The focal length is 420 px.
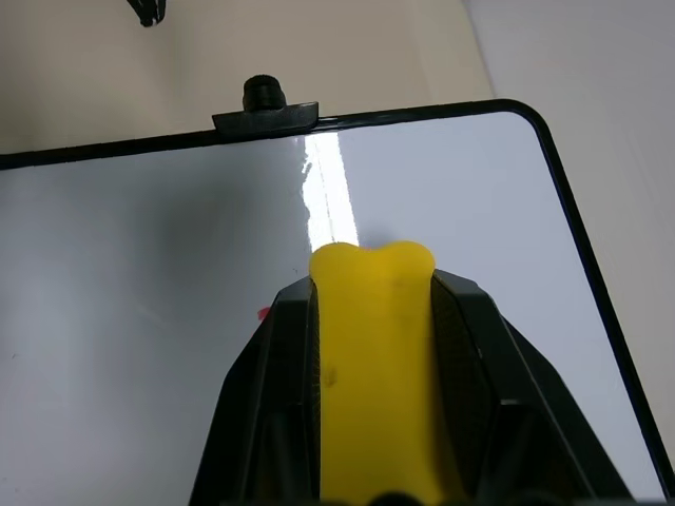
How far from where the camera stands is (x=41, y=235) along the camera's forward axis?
0.371 feet

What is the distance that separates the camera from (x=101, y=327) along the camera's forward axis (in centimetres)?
10.9

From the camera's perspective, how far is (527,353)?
0.227ft

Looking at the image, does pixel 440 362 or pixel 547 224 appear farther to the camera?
pixel 547 224

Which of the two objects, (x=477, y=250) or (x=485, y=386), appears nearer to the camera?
(x=485, y=386)

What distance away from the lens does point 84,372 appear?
10.6cm

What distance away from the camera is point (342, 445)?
0.081 m

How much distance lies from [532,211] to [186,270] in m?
0.102

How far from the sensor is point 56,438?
0.102m

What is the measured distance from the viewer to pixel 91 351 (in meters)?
0.108

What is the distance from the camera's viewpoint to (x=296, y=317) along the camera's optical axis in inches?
3.13

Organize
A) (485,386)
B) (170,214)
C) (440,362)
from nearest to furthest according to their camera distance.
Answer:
(485,386)
(440,362)
(170,214)

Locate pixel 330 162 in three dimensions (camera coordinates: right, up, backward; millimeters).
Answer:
(0, 27, -127)

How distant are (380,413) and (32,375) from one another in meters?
0.089

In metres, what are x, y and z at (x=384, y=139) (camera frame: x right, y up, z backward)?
(0.016, 0.035, -0.130)

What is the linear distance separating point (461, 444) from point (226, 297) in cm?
7.0

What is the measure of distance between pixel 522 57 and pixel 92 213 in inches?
6.83
